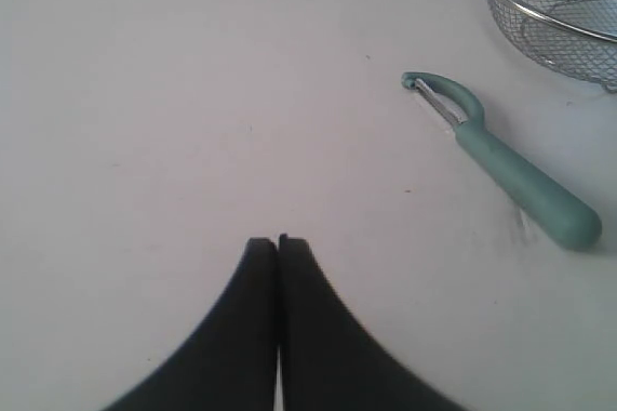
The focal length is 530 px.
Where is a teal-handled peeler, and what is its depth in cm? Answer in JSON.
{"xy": [508, 168], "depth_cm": 29.3}
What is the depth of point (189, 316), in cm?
24.1
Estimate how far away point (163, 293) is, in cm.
25.0
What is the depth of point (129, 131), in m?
0.335
